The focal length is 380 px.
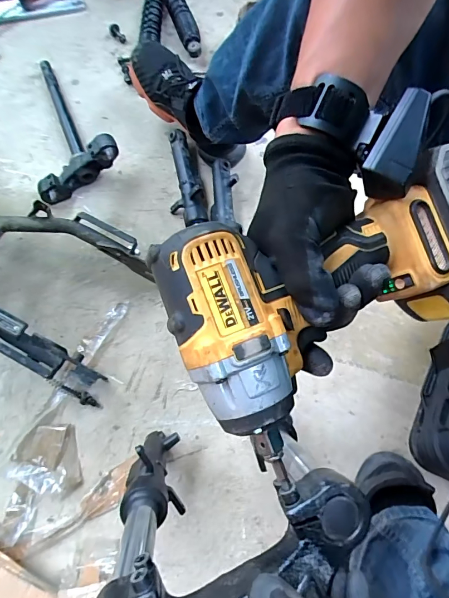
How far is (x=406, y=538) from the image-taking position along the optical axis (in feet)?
1.294

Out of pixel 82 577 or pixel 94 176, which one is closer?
pixel 82 577

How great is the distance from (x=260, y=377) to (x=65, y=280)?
566mm

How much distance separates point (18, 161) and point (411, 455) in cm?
89.6

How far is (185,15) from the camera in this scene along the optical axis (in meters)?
0.885

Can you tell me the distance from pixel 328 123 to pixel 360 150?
0.101 ft

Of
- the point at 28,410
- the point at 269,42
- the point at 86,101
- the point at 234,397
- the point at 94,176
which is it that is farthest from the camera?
the point at 86,101

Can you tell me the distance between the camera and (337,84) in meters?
0.245

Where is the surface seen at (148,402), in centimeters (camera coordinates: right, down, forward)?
(-11.9, 16.1, 59.7)

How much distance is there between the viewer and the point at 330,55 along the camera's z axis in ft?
0.810

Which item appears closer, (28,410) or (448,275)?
(448,275)

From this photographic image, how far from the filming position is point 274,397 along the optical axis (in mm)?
213

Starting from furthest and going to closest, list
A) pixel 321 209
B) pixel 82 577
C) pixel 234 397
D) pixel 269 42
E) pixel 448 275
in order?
1. pixel 82 577
2. pixel 269 42
3. pixel 448 275
4. pixel 321 209
5. pixel 234 397

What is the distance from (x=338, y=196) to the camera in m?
0.247

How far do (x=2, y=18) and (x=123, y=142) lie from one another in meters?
0.554

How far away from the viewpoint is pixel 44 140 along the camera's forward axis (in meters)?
0.814

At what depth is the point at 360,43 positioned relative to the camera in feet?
0.811

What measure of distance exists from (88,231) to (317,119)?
0.484 meters

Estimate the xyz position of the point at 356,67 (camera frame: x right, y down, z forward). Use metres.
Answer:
(0.087, -0.152, 0.251)

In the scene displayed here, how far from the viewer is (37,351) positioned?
56.4 cm

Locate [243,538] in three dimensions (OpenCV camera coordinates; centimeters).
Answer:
(2.6, 32.9, 52.5)

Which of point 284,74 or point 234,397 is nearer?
point 234,397

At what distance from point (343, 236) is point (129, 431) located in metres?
0.460
